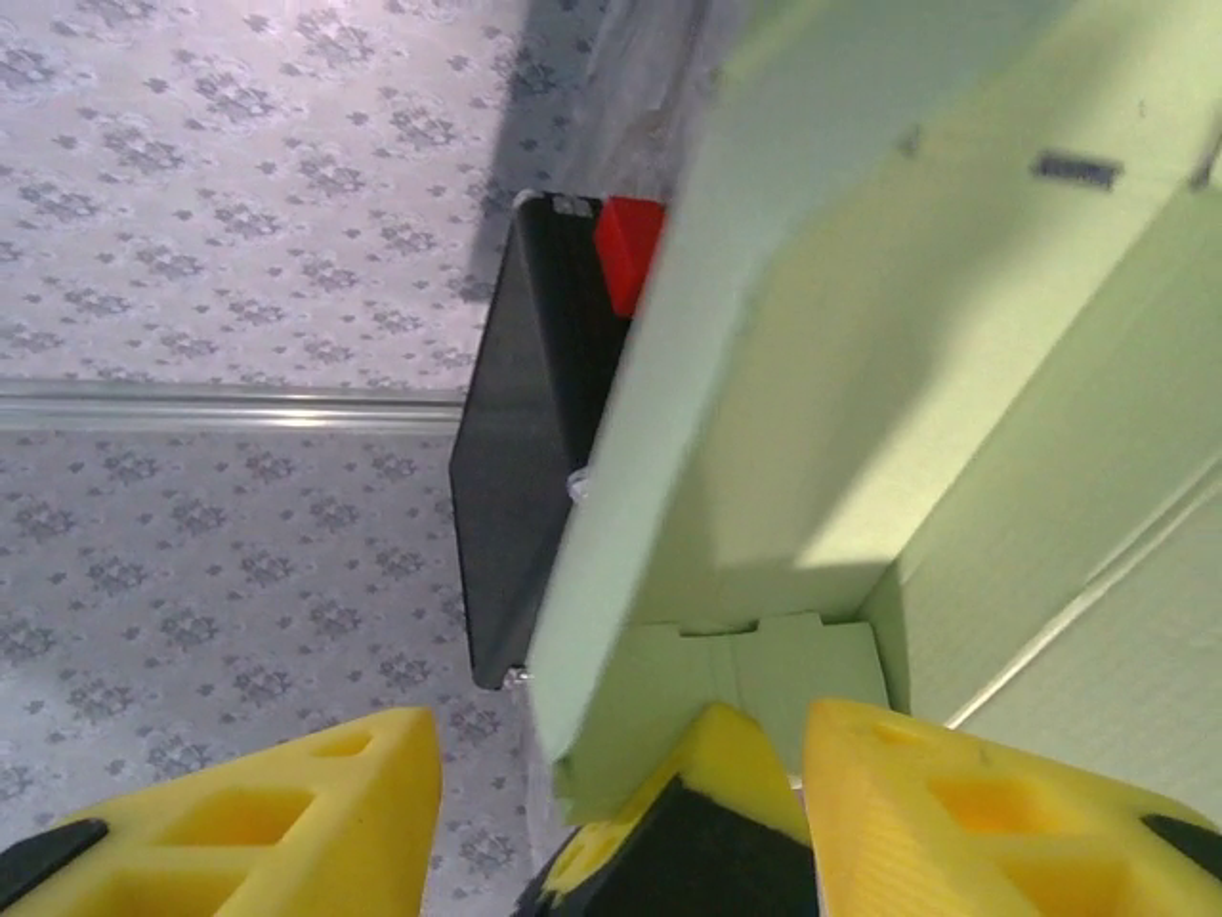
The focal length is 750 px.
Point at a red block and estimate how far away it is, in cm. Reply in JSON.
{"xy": [631, 224], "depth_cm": 38.2}
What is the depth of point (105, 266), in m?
0.628
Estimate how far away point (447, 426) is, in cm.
89.1
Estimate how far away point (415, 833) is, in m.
0.086
